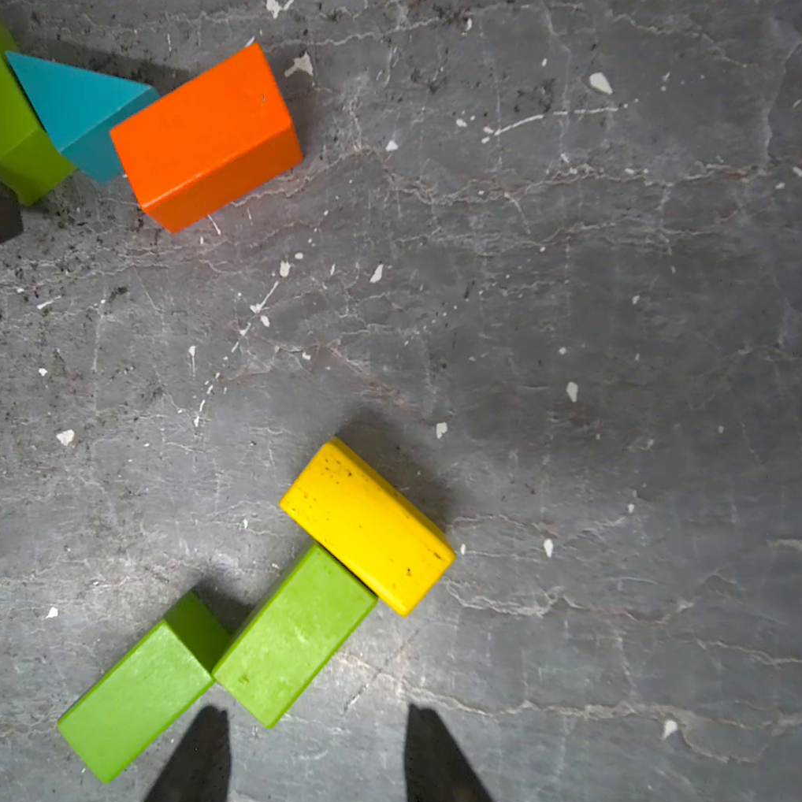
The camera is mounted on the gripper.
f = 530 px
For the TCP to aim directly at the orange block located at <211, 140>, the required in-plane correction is 41 mm left and 89 mm up.
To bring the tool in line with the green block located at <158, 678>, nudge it left.
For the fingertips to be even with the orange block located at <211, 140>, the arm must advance 139 mm.
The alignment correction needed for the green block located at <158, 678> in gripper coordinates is 62 mm left and 75 mm down.
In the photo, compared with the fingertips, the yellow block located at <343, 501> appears higher.
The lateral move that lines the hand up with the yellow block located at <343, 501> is 4 mm right.
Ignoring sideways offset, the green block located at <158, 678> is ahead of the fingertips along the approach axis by 72 mm.
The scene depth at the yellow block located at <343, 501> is 186 mm.
